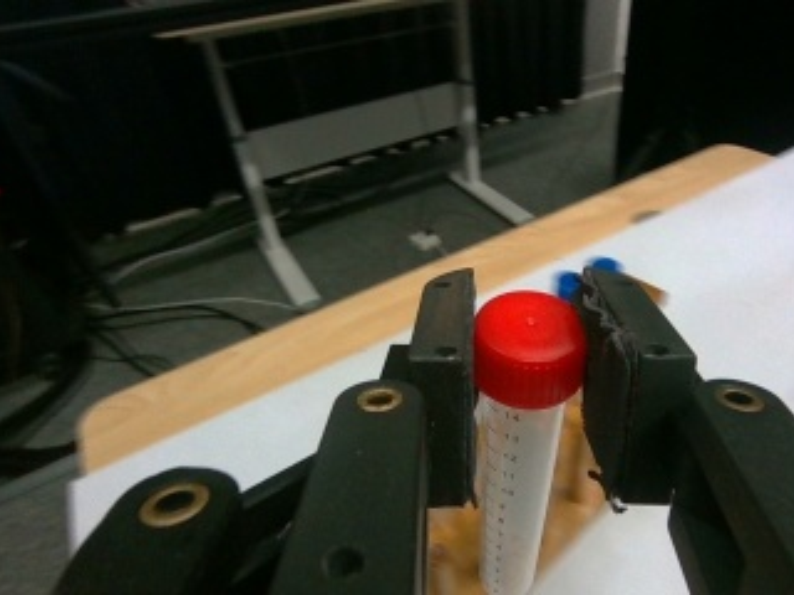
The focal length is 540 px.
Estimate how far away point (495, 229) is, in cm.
177.0
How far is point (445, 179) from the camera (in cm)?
209.8
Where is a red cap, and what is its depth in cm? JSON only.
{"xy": [529, 365], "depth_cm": 8.6}
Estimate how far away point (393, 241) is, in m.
1.749
